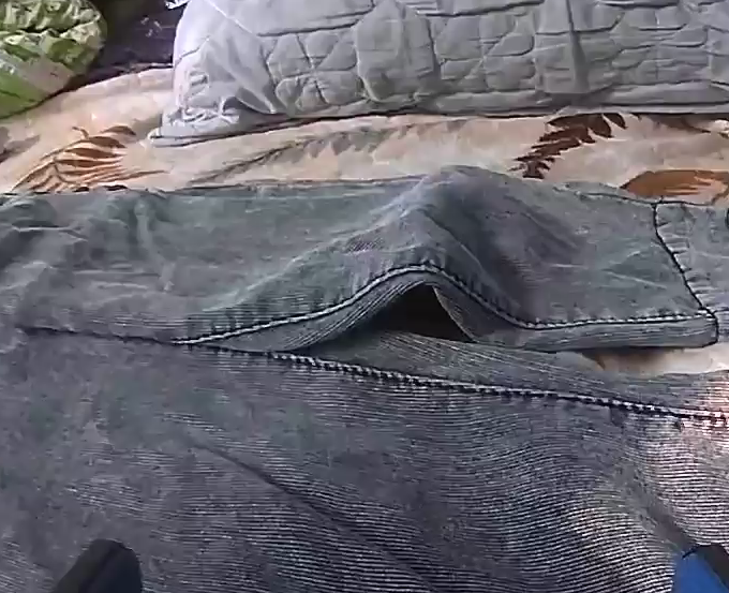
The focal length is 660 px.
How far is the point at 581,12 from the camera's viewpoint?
16.92 inches

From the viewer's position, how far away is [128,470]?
22.0cm

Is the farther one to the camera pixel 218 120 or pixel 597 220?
pixel 218 120

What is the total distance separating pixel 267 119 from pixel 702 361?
419 millimetres

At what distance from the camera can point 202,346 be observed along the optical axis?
10.67 inches

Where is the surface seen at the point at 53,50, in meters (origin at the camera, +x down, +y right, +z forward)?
(-0.264, -0.329, 0.608)

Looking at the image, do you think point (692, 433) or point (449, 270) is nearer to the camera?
point (692, 433)

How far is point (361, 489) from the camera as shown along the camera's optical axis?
0.206 meters

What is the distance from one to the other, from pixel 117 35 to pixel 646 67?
0.574 meters

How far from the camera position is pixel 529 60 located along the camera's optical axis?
46.2cm

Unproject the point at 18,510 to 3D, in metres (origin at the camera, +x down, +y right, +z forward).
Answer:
(0.075, -0.128, 0.208)

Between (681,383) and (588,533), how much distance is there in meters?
0.072

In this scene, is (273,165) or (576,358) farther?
(273,165)

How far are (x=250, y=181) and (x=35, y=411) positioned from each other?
0.221m

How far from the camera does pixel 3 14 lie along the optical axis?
600 mm

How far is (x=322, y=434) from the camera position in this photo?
229mm

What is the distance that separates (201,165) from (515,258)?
293mm

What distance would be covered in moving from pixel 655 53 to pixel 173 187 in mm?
367

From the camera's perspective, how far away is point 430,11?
45.9 centimetres

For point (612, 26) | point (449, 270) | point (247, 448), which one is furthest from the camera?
point (612, 26)

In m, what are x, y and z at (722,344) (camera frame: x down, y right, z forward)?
(0.017, 0.140, 0.232)

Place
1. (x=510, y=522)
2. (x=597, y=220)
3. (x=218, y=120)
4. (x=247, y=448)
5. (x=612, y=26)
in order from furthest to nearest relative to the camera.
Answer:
(x=218, y=120), (x=612, y=26), (x=597, y=220), (x=247, y=448), (x=510, y=522)

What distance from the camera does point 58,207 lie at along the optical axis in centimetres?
36.1
